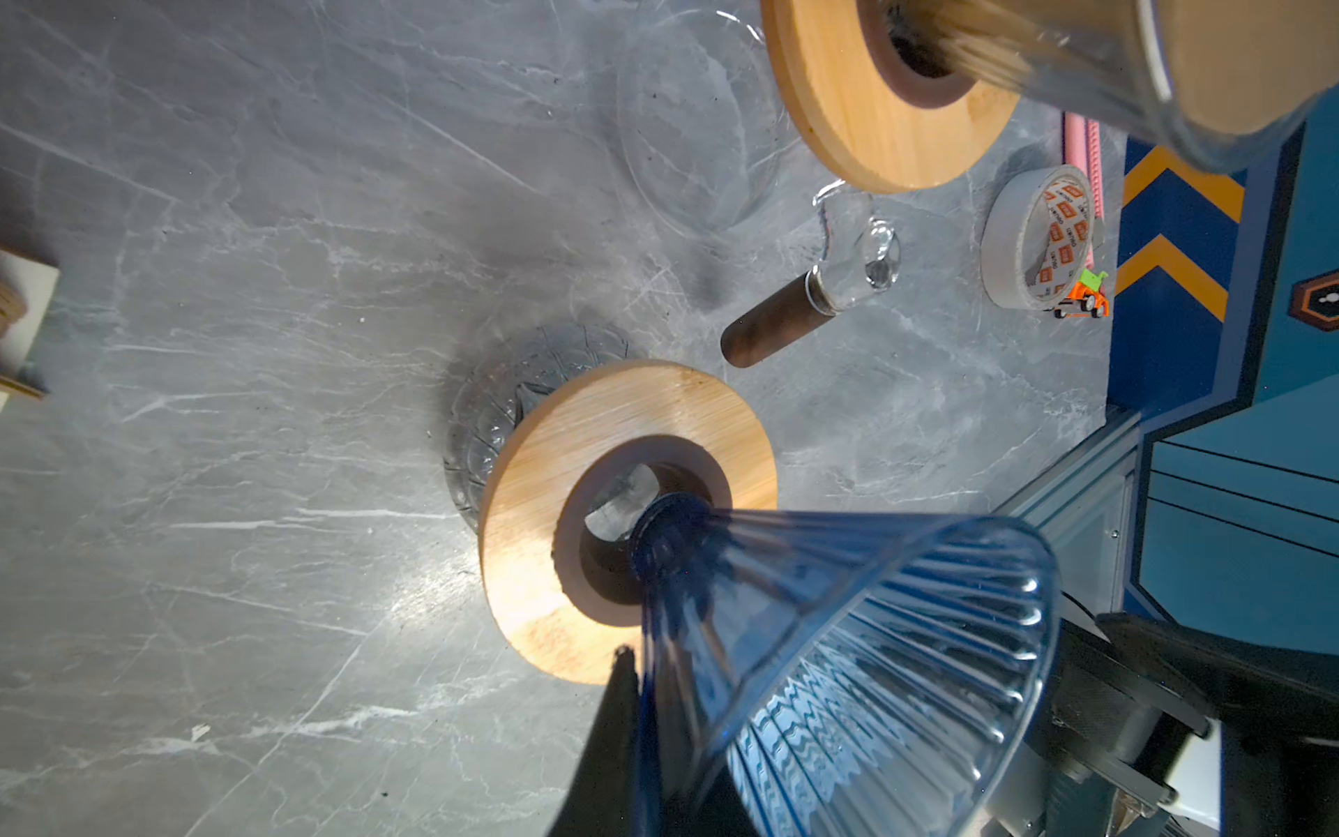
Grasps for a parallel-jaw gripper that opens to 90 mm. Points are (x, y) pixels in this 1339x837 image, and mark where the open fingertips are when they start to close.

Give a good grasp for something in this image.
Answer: [[1000, 339], [1031, 260]]

